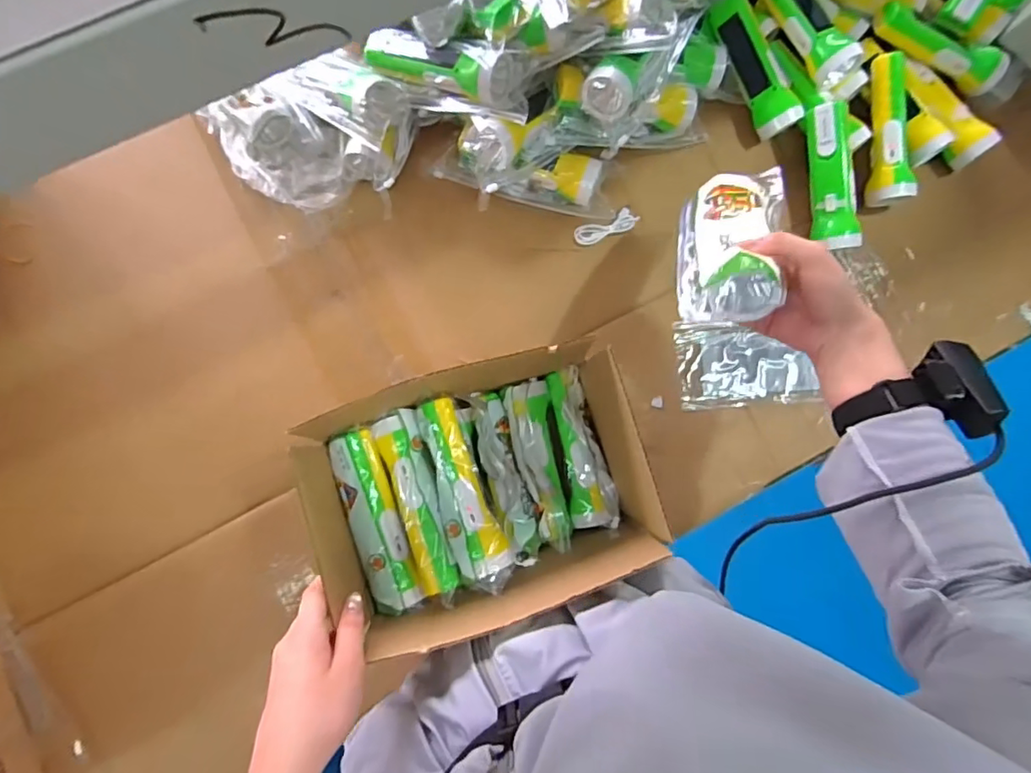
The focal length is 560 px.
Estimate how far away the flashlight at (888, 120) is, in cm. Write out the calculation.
Opposite edges: (891, 51), (891, 205)
Real size ≈ 18.3 cm
Apparent size = 205 − 51 = 154 px
Distance from the camera = focal length × real size ÷ apparent size = 560 × 18.3 ÷ 154 = 66.5 cm
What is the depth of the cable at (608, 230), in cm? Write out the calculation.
Opposite edges: (575, 242), (638, 215)
Real size ≈ 8.3 cm
Apparent size = √((638 − 575)² + (242 − 215)²) = 69 px
Distance from the camera = focal length × real size ÷ apparent size = 560 × 8.3 ÷ 69 = 67.4 cm
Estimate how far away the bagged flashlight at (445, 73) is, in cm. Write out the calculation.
Opposite edges: (366, 42), (523, 85)
Real size ≈ 17.8 cm
Apparent size = √((523 − 366)² + (85 − 42)²) = 163 px
Distance from the camera = focal length × real size ÷ apparent size = 560 × 17.8 ÷ 163 = 61.2 cm
